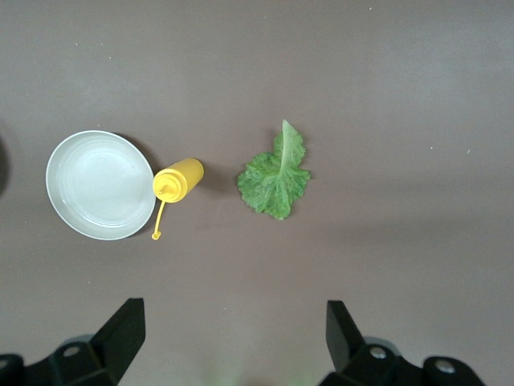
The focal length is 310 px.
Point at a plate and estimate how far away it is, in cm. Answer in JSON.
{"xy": [99, 176], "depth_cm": 56.0}
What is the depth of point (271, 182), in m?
0.538
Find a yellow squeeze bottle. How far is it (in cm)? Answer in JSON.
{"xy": [175, 180], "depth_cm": 41.0}
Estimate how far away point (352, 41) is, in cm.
49.9
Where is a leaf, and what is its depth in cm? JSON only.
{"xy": [271, 182], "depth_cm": 53.8}
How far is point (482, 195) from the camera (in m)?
0.552
